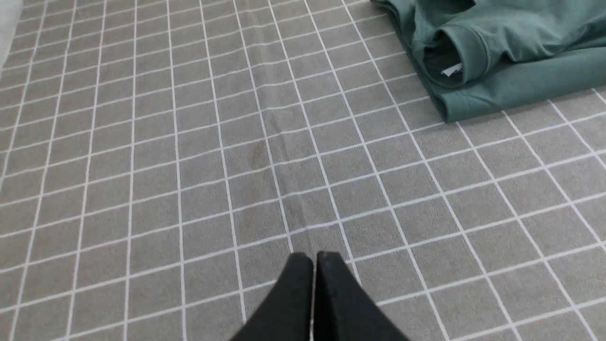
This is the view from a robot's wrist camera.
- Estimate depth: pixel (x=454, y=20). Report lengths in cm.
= 47.6
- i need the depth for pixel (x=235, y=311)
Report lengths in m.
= 0.342
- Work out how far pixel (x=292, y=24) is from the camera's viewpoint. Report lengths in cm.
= 56.4
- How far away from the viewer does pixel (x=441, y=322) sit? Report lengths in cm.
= 31.9
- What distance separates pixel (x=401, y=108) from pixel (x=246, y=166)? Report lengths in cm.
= 17.3
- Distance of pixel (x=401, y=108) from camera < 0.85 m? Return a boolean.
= True
